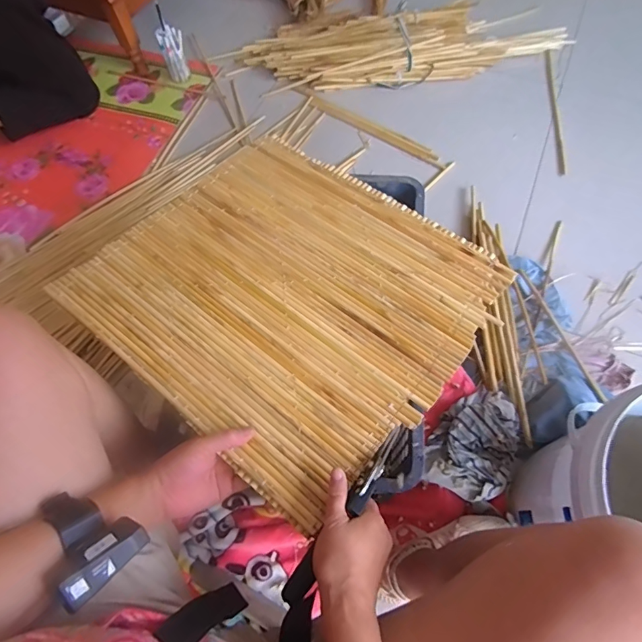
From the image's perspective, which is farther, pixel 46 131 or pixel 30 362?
pixel 46 131

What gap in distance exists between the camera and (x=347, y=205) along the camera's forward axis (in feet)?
2.174

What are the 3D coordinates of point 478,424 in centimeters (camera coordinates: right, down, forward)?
(27.7, 18.2, 74.4)

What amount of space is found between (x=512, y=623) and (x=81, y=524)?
36.4 centimetres

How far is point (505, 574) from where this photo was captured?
35.0 cm

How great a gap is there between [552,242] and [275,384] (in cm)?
80.9

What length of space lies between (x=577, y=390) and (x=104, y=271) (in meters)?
0.806

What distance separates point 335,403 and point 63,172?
1117 millimetres

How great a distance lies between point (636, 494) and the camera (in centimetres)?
67.4

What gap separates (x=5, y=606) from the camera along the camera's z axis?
323 millimetres

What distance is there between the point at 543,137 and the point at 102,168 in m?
1.199

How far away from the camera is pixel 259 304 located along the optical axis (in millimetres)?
575

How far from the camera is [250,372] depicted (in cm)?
52.4

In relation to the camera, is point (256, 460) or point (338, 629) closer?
point (338, 629)

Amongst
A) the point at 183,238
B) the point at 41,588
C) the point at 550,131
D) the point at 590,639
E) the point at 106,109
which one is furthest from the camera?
the point at 106,109

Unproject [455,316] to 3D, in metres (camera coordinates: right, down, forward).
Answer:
(0.178, -0.006, 0.562)

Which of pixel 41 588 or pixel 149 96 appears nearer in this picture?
pixel 41 588

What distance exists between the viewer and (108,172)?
1158 millimetres

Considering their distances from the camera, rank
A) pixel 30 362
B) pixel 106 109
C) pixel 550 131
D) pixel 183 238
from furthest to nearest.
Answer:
pixel 106 109 → pixel 550 131 → pixel 183 238 → pixel 30 362

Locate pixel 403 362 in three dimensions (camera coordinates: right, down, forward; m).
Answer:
(0.103, 0.052, 0.531)

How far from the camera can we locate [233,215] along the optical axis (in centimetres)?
65.5

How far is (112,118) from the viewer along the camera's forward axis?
4.145 feet

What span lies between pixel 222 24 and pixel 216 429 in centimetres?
174.5
